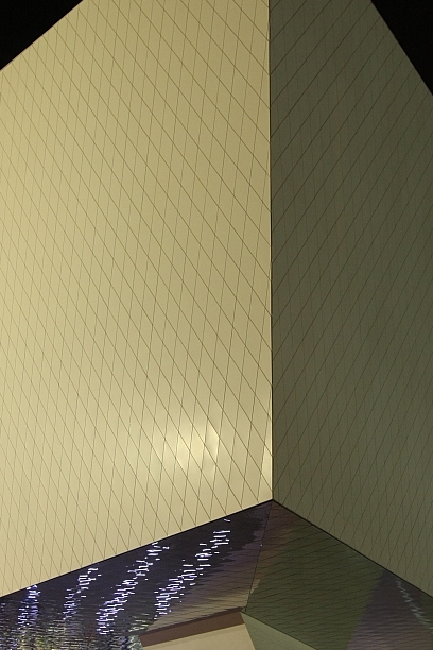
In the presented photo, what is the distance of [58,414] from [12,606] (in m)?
4.68

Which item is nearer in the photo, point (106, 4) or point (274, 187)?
point (274, 187)

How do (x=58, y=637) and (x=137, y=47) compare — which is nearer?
(x=137, y=47)

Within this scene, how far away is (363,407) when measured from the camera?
19.5 meters

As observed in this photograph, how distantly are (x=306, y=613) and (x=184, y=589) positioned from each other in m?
2.98

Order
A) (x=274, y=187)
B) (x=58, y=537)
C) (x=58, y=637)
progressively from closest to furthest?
(x=274, y=187)
(x=58, y=537)
(x=58, y=637)

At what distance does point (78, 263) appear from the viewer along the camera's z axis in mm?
21100

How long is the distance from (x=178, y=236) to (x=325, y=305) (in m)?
2.86

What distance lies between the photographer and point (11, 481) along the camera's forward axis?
73.8 feet

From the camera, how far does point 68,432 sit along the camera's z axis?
21.0 metres

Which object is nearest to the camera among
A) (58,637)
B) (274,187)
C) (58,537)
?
(274,187)

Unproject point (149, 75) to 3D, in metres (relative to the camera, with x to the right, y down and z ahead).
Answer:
(-1.24, -4.61, 19.75)

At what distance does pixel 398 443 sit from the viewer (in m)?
20.9

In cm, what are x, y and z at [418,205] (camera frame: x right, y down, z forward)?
(432, -254, 2232)

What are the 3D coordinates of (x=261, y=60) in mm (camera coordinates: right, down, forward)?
(757, -4390, 17623)

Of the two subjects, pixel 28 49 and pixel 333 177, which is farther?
pixel 28 49

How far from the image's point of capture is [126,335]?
19530mm

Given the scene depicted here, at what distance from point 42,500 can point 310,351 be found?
706 cm

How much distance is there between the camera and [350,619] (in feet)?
73.5

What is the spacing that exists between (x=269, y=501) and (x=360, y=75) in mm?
8786

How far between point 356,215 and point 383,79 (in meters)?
3.30

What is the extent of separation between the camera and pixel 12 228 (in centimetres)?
2337

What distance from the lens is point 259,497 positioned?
16.5 m
